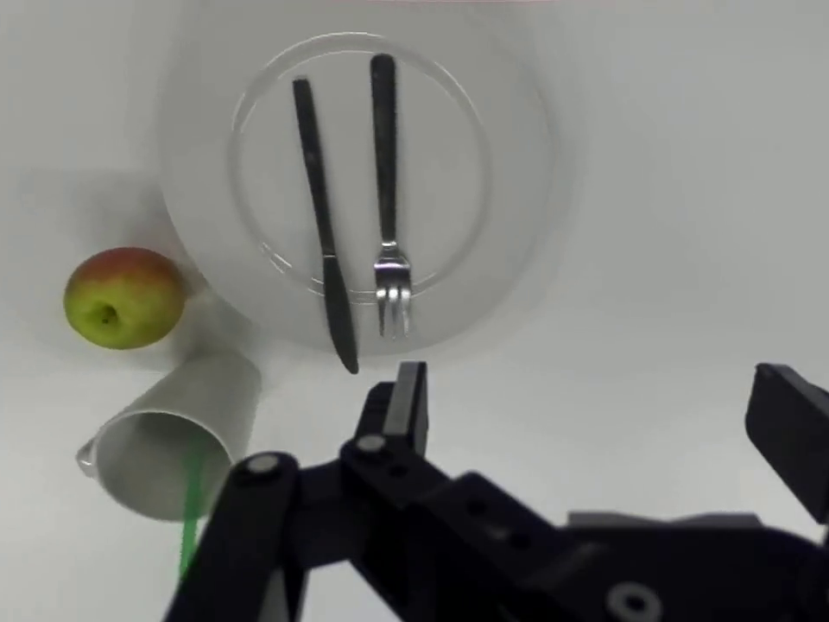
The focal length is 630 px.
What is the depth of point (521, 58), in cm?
40.1
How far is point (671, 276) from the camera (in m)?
0.471
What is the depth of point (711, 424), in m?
0.529
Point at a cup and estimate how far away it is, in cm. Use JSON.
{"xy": [175, 431], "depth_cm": 46.4}
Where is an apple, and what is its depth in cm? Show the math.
Pixel: (124, 297)
Endpoints: (126, 247), (126, 349)
Span in pixels = 349 − 247 = 102 px
True span ≈ 6.6 cm
Depth = focal length × true span ÷ span in pixels = 630 × 6.6 ÷ 102 = 40.8 cm
